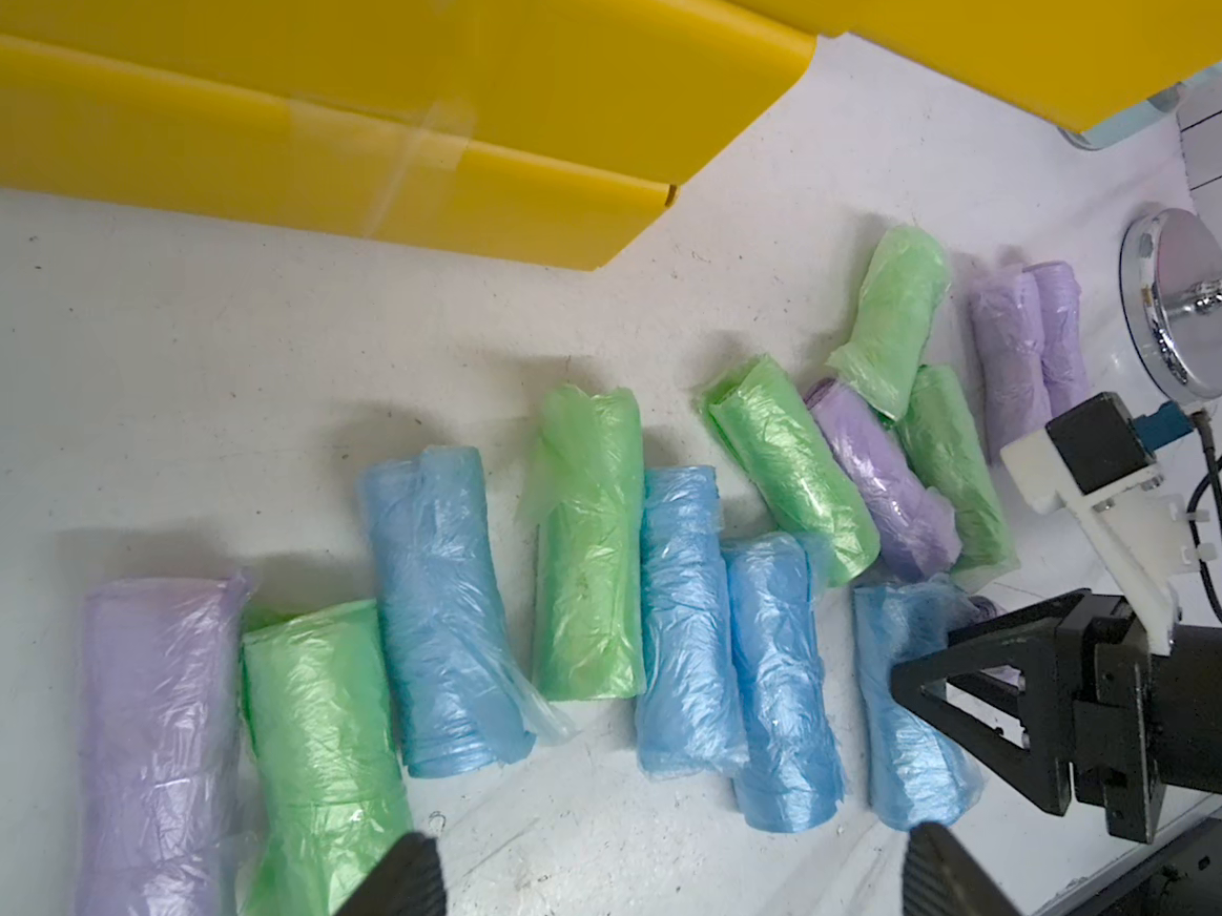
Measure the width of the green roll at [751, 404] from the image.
Width-wise, the green roll at [751, 404] comes in at 1.4 inches.
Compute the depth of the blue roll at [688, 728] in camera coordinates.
From the lens, the blue roll at [688, 728] is about 10.5 inches away.
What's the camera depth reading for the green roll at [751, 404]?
Seen from the camera, the green roll at [751, 404] lies at a depth of 12.1 inches.
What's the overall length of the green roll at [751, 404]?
Judging from the image, the green roll at [751, 404] is about 4.1 inches long.
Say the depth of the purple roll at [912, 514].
The depth at the purple roll at [912, 514] is 13.6 inches.
